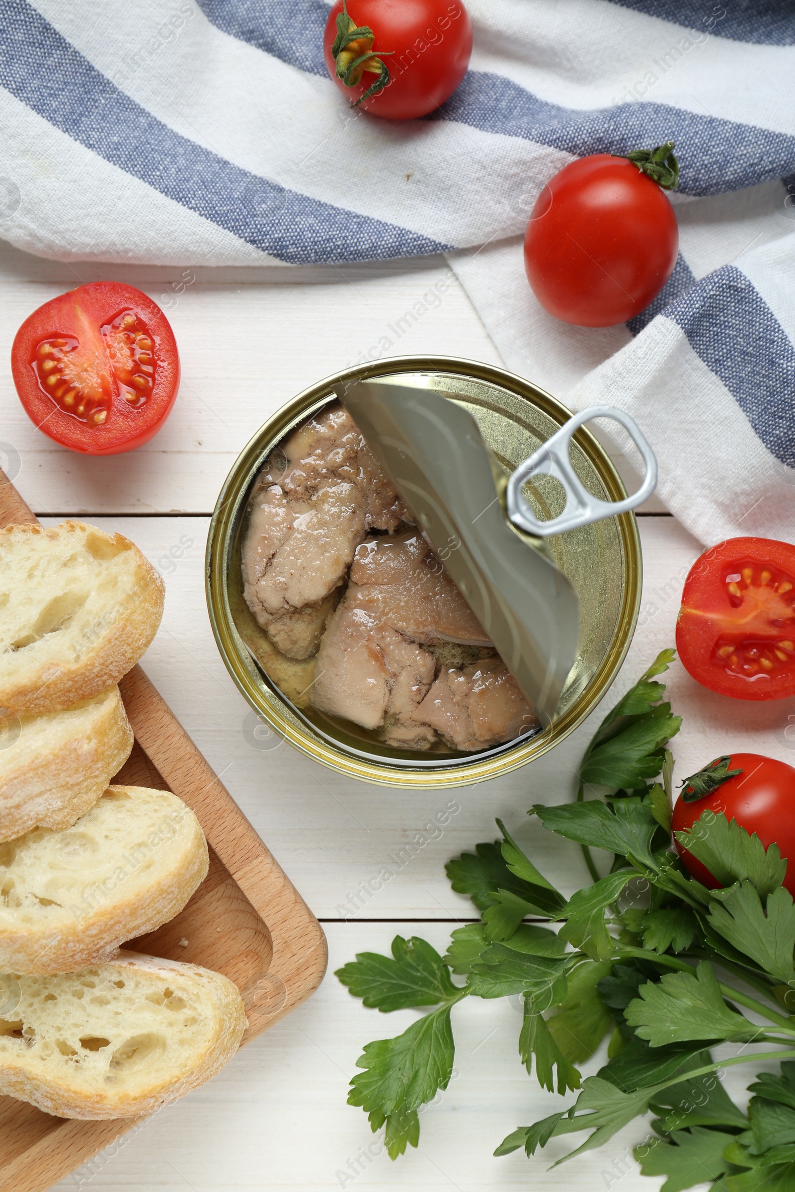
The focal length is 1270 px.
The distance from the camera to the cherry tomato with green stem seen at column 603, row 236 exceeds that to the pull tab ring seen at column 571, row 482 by 58mm.
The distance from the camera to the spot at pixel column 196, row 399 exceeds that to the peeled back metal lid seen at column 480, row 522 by 71mm.
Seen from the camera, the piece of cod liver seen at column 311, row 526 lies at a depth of 256mm.
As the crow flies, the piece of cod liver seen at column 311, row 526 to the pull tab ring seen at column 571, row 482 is 63mm.
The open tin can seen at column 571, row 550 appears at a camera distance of 263mm.
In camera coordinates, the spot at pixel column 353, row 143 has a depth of 292mm.
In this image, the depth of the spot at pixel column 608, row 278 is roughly 277mm.
